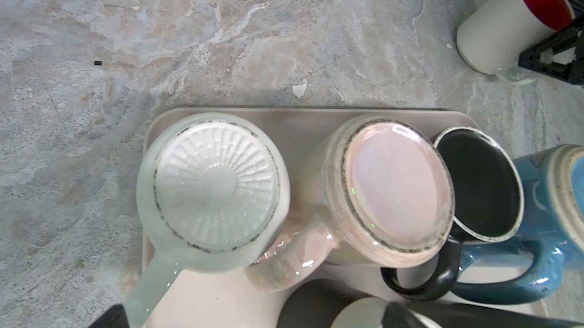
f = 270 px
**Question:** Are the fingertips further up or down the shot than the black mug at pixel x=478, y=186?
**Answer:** Down.

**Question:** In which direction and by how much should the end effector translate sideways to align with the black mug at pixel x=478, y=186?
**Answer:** Right: 0.163 metres.

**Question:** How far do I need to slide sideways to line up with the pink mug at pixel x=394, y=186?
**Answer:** Right: 0.082 metres.

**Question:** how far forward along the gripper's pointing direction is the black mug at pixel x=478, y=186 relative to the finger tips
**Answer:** Approx. 0.107 metres.

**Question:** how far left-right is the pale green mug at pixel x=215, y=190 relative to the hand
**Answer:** Left: 0.023 metres.

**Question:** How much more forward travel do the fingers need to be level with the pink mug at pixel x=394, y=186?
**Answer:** Approx. 0.075 metres.

